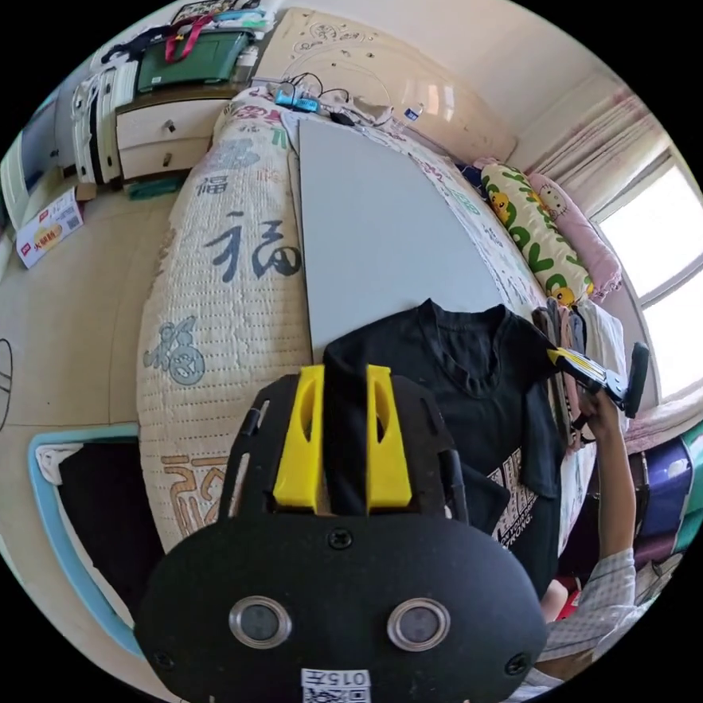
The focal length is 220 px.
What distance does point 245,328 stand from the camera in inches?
6.82

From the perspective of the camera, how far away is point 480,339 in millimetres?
275

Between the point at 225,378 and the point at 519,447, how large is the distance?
366 millimetres

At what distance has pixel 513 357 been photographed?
0.300 m

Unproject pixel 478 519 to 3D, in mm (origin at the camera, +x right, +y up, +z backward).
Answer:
(135, -173, -170)

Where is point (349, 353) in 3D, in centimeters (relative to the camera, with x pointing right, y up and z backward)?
(-0.2, -0.2, -18.1)

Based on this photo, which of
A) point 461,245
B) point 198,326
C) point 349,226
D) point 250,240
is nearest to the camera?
point 198,326

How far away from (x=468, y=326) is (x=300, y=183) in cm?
30.8

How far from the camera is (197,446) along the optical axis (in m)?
0.127

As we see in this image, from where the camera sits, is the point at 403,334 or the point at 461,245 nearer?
the point at 403,334

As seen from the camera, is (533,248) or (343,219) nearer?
(343,219)

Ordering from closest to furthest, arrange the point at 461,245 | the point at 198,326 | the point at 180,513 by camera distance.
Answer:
the point at 180,513, the point at 198,326, the point at 461,245

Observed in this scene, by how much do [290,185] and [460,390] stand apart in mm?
357

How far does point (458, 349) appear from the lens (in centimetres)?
24.4

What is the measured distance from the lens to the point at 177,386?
5.41 inches

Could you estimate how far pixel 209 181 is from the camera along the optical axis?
0.223m

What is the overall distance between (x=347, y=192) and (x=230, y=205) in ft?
0.584

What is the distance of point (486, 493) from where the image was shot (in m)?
0.182

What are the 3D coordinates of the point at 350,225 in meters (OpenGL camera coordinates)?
(0.000, 0.162, -0.262)

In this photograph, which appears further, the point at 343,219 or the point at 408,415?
the point at 343,219

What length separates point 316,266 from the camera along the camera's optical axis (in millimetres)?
210

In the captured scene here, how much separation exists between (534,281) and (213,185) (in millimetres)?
1052

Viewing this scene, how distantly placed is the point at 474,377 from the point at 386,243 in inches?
8.10
